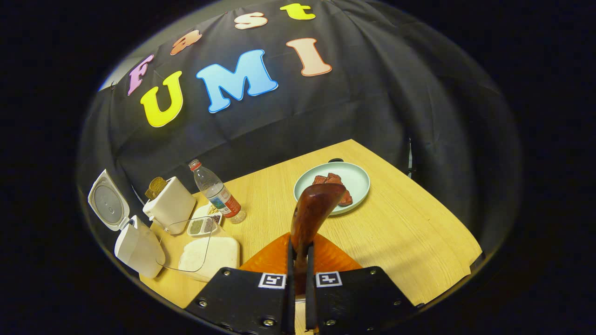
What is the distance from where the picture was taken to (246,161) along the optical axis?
28.45 inches

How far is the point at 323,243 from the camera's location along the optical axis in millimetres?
113

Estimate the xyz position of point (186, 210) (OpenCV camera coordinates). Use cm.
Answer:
(-45.8, 18.6, 46.0)

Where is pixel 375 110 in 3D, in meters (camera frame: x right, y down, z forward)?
(0.384, -0.337, 0.623)

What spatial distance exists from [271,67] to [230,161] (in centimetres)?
57.1

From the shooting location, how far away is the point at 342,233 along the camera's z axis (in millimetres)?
268

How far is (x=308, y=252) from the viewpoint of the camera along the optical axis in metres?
0.097

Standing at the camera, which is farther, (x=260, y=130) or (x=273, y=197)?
(x=260, y=130)

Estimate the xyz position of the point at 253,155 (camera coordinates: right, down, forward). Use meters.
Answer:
(-0.227, -0.083, 0.716)

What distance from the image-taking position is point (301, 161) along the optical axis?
595 mm

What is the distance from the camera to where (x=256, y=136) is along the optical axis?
674 mm

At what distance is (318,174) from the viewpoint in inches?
17.92

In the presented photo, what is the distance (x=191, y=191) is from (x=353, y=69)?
3.936ft

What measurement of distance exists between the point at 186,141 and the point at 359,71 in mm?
981

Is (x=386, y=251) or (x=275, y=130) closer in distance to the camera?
(x=386, y=251)

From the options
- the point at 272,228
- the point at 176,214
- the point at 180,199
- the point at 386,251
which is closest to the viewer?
the point at 386,251

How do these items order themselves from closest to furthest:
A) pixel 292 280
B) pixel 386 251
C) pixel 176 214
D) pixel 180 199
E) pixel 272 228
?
1. pixel 292 280
2. pixel 386 251
3. pixel 272 228
4. pixel 176 214
5. pixel 180 199

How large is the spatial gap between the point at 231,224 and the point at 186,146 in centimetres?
55.4

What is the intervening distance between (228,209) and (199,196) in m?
0.380

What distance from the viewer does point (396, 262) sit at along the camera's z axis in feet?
0.549

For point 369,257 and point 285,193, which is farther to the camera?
point 285,193

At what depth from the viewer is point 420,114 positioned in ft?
1.403

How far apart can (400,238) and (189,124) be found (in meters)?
0.923
